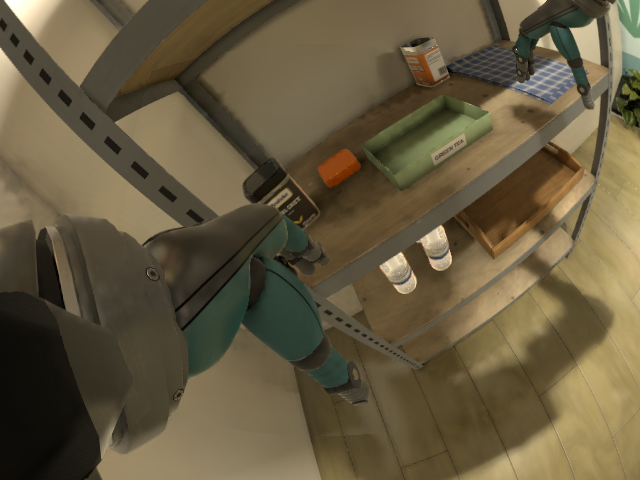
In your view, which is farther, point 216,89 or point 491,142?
point 216,89

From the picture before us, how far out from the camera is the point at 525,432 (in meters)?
0.49

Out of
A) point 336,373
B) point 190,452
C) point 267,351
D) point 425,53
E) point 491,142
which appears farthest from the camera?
point 267,351

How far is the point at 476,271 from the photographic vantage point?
56.9 centimetres

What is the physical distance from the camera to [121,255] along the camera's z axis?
0.04 m

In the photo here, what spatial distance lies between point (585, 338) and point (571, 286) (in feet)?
0.78

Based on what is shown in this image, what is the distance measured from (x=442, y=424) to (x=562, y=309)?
2.228 ft

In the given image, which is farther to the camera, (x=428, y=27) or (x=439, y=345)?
(x=439, y=345)

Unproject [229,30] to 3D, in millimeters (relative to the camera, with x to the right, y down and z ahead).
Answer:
(-193, -448, 376)

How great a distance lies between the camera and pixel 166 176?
7.81 inches

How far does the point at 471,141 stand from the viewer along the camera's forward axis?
12.86 inches

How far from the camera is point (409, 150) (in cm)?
39.9

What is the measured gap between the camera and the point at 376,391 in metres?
0.94

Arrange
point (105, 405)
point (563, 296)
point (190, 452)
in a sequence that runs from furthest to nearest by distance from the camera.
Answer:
1. point (563, 296)
2. point (190, 452)
3. point (105, 405)

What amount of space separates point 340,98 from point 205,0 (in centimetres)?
50.1

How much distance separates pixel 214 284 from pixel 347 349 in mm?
1216

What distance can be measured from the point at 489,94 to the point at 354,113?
34.5 centimetres

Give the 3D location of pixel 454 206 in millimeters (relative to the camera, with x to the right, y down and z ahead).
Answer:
(193, -48, 320)

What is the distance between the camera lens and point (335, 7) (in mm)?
400

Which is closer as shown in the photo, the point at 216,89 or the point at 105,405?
the point at 105,405

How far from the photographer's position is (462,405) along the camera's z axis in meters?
0.71

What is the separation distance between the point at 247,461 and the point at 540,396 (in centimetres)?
110.0

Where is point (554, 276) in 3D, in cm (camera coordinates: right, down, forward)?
(102.0, 15.9, 73.8)
